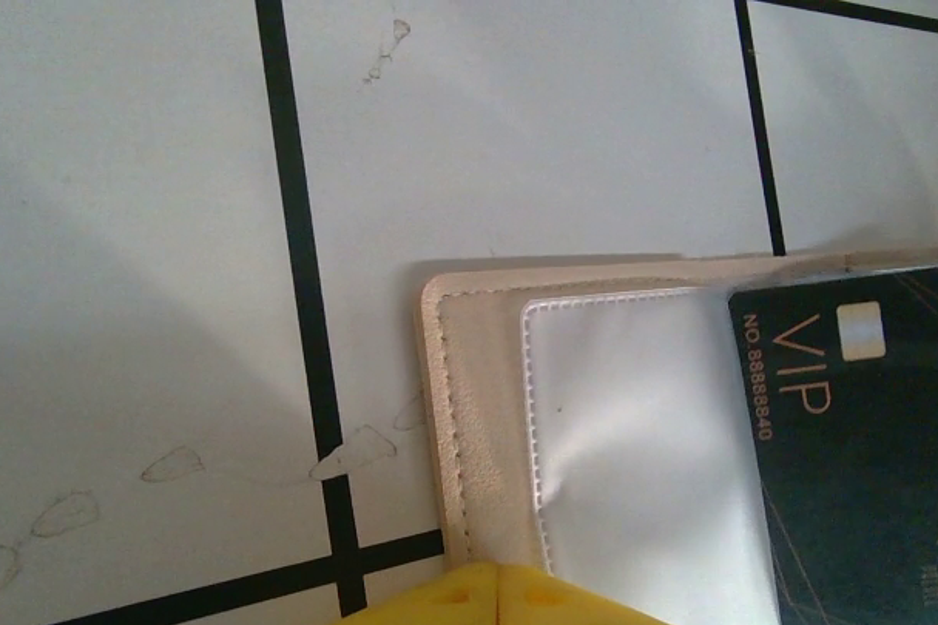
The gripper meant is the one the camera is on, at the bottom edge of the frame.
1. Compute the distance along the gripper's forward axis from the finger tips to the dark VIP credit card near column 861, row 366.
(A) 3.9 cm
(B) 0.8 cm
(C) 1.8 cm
A
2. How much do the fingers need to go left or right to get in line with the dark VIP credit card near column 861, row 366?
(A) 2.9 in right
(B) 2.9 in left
A
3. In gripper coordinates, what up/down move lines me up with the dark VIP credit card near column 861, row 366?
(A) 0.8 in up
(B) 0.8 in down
A
